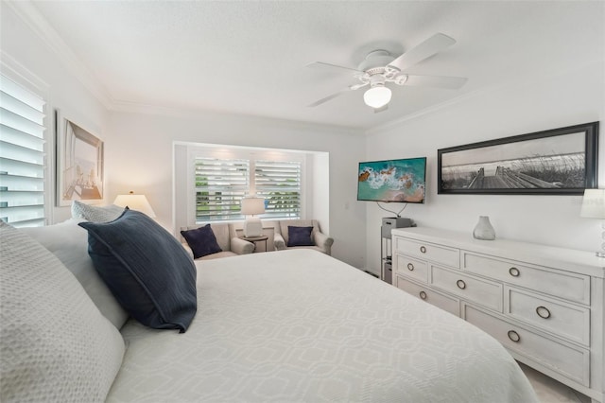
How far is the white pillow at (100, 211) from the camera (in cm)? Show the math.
Opposite edges: (71, 208), (121, 214)
Actual span ~ 26.3 cm
Span in the image = sqrt((121 - 71)**2 + (214 - 208)**2) = 50 px
Focal length ~ 260 px
Distance from the camera = focal length * actual span / span in the image = 260 * 26.3 / 50 = 136.8 cm
